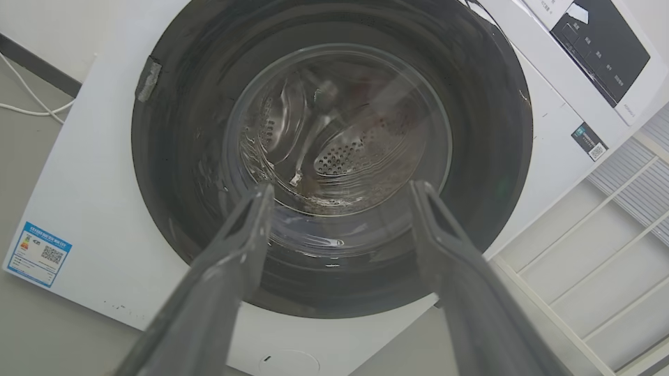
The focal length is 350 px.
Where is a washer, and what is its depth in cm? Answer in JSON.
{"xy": [332, 64], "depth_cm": 43.1}
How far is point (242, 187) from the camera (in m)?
0.49
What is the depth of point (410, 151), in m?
0.50
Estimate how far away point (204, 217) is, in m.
0.47
